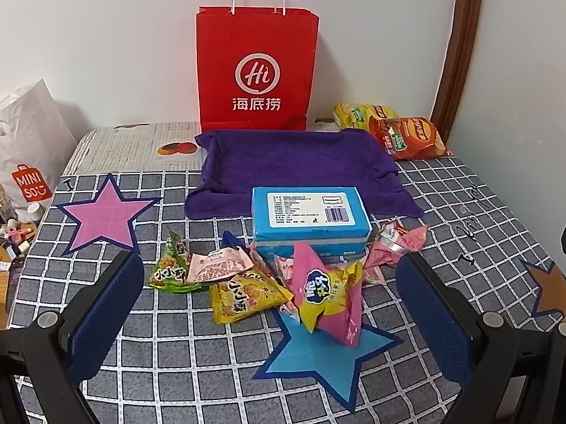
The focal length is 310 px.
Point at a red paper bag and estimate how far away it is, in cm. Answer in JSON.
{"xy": [254, 54], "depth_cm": 54.2}
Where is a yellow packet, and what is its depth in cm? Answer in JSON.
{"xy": [248, 292], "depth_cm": 30.4}
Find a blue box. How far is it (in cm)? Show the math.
Position in the image: (323, 217)
Opposite edges: (252, 222), (369, 222)
Span in the image = 369 - 252 = 117 px
Actual span: about 15.8 cm
Distance = focal length * actual span / span in the image = 310 * 15.8 / 117 = 41.9 cm
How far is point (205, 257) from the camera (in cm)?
36.9
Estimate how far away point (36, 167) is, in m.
0.533
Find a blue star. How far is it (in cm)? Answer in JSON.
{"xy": [315, 355], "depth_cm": 29.1}
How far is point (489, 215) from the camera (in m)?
0.492
